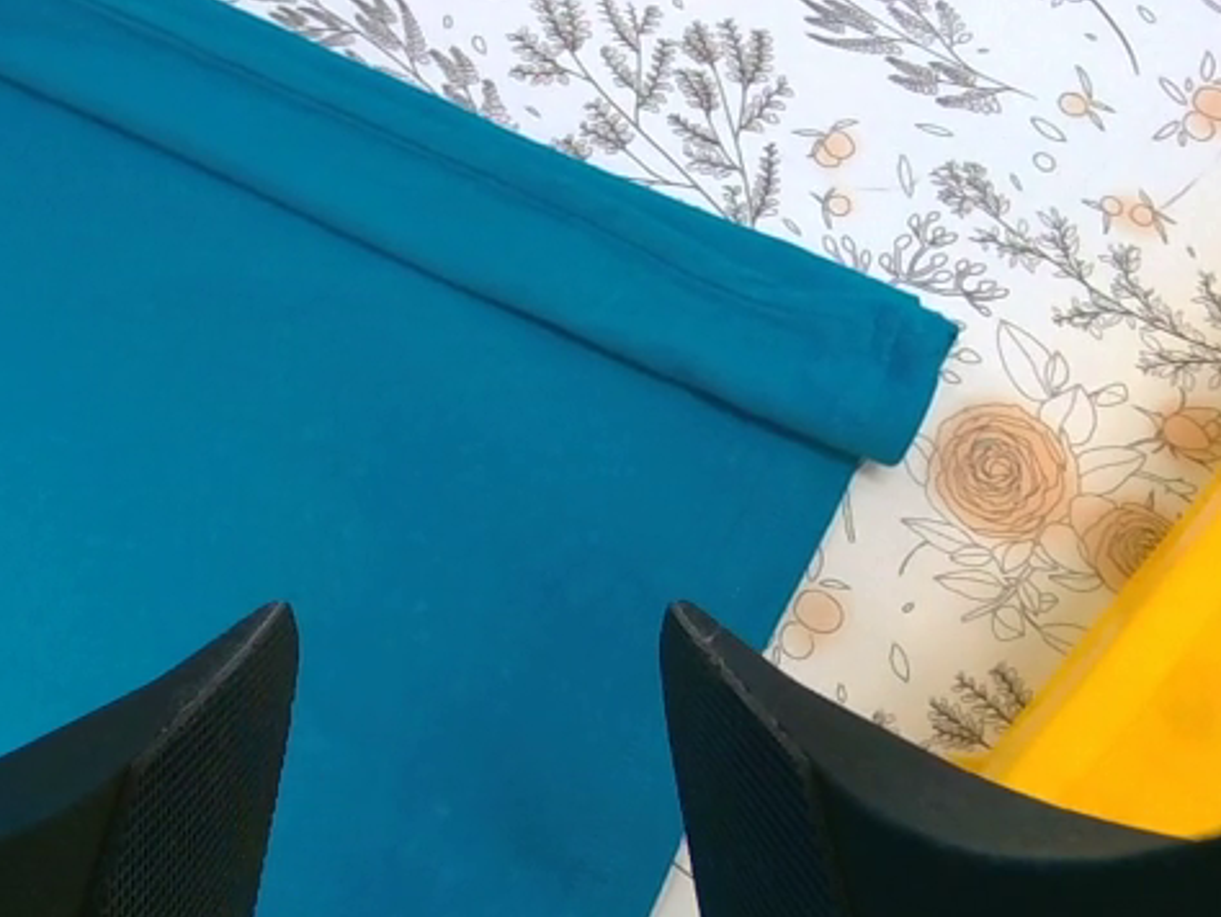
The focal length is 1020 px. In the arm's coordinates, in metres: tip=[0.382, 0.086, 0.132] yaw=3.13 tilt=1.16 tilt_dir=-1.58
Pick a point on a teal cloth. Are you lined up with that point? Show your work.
Teal cloth: pixel (104, 323)
Going straight down, the gripper lands at: (487, 699)
Error right in the picture ≈ -0.111 m
Error up in the picture ≈ 0.106 m
Picture right, in the arm's axes = (cos(yaw), sin(yaw)) = (cos(3.13), sin(3.13)) = (-1.000, 0.012)
Picture up, in the arm's axes = (-sin(yaw), cos(yaw)) = (-0.012, -1.000)
Move = error right · picture right + error up · picture up = -0.111 · (-1.000, 0.012) + 0.106 · (-0.012, -1.000) = (0.110, -0.107) m
Goal = tip + move = (0.382, 0.086) + (0.110, -0.107) = (0.492, -0.021) m
Distance to move = √(0.110² + (-0.107)²) = 0.153 m
Lined up (within 0.02 m)? 0.153 ≥ 0.02, so no
